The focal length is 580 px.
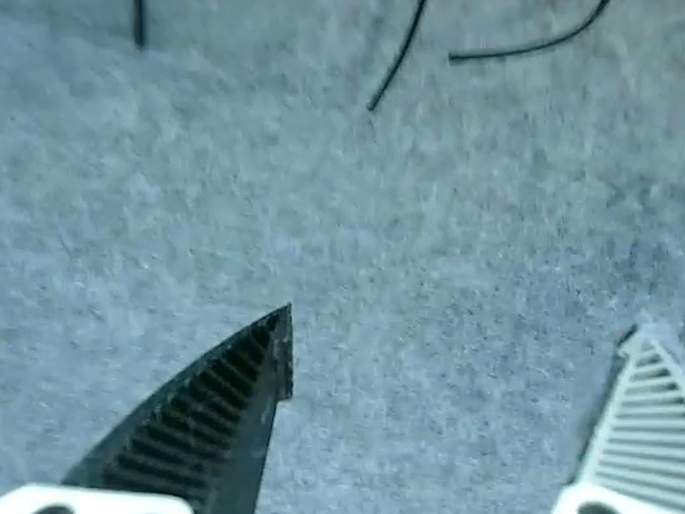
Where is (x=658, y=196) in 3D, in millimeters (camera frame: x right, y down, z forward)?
(138, -26, 259)

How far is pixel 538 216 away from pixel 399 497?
14.0 cm

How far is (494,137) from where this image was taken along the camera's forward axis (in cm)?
25.1

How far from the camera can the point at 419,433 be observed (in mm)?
263

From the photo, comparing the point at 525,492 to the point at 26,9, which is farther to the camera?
the point at 525,492

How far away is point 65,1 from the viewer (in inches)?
9.21

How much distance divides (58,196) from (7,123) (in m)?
0.036

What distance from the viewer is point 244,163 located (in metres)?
0.245

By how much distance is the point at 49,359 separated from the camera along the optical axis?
9.76 inches

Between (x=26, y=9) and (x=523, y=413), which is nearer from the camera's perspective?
(x=26, y=9)

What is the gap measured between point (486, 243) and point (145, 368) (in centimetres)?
15.8

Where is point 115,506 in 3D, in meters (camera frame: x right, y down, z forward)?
(-0.028, 0.031, 0.073)

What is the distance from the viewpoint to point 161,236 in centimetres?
24.6

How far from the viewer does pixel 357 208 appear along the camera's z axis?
25.0 cm

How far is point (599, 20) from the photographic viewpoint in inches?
9.84

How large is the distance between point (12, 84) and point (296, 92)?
116 millimetres

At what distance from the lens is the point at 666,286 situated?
26.4 centimetres

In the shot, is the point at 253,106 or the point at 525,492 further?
the point at 525,492

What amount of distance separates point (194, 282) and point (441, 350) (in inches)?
4.43

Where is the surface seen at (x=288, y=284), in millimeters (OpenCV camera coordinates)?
(-23, 12, 252)

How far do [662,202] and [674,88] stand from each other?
0.161 ft
